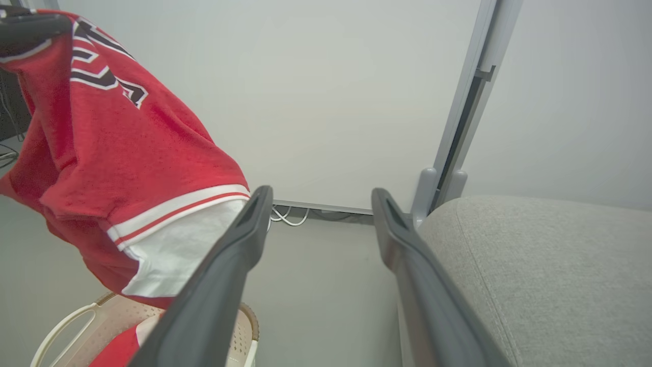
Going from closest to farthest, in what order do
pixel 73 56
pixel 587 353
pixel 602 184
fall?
pixel 73 56 < pixel 587 353 < pixel 602 184

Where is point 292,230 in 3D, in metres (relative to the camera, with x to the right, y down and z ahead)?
(-0.100, 0.156, 0.791)

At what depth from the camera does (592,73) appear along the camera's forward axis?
49.6 cm

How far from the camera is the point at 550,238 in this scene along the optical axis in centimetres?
28.3

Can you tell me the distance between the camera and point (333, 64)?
1.845 feet

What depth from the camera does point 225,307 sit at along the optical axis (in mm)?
66

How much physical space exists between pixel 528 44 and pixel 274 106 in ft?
1.875

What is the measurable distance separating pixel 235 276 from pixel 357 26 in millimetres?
577

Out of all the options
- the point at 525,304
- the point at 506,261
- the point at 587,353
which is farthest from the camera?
the point at 506,261

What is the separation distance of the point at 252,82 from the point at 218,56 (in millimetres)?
95

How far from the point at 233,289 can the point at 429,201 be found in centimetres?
73.3

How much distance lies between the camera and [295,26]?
0.532 metres

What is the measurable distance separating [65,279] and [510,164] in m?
1.178

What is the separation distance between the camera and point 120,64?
161mm

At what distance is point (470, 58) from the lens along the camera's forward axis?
1.712ft

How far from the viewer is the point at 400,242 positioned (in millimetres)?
76

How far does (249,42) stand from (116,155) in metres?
0.507

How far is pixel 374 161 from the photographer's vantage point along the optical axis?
0.679 m

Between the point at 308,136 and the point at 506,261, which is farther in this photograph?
the point at 308,136

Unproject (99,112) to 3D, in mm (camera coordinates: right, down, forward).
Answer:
(-136, -42, 145)

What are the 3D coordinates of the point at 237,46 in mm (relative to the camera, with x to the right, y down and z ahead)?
(-198, -309, 566)

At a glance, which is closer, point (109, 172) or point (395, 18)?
point (109, 172)
